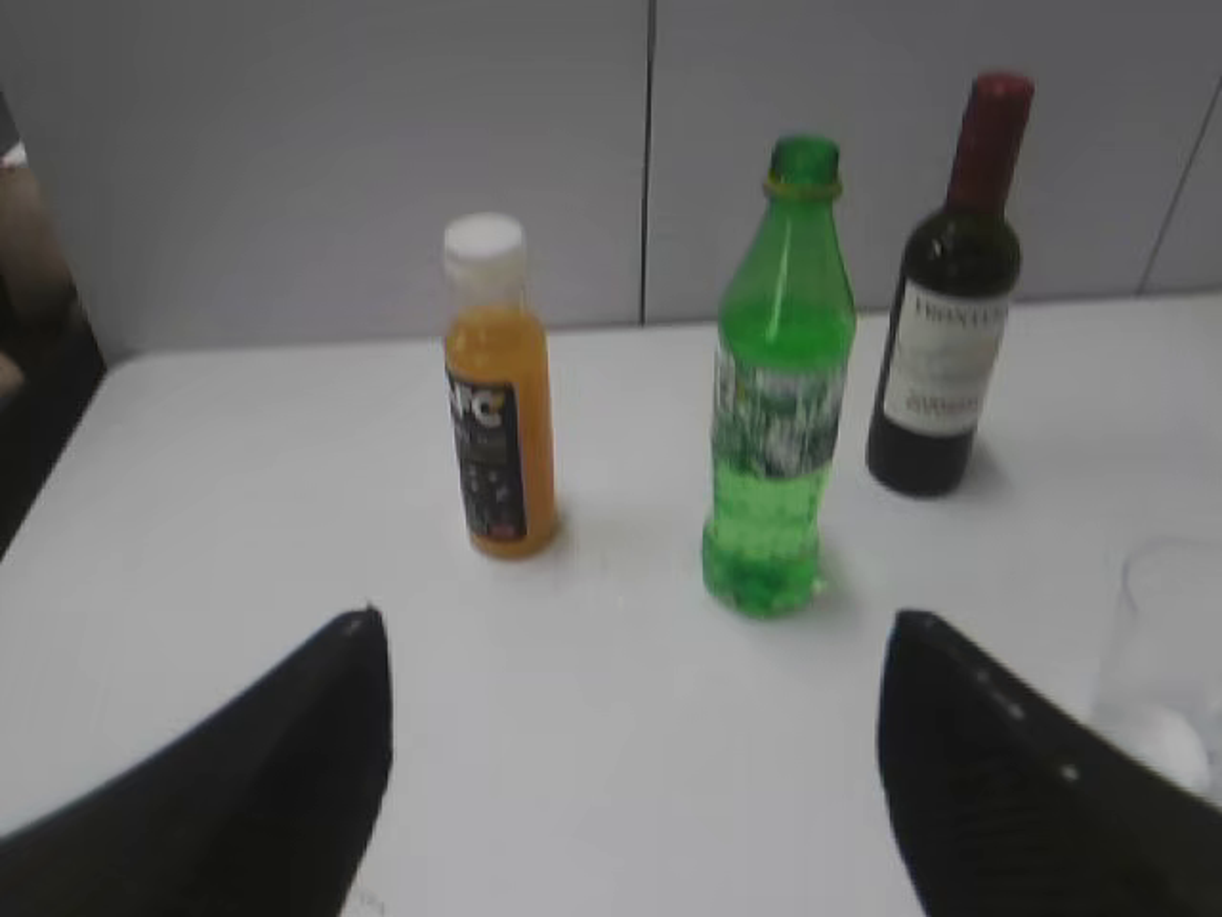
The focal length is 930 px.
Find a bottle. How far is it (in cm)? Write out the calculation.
Position in the image: (961, 256)
Edge pixels: (900, 492), (1010, 74)
Size in pixels = √((1010 − 900)² + (492 − 74)²) = 432 px
True size ≈ 25.1 cm
Distance from the camera = focal length × true size ÷ size in pixels = 930 × 25.1 ÷ 432 = 54.0 cm
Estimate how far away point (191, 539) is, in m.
0.550
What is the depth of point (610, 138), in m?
0.669
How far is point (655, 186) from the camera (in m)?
0.696
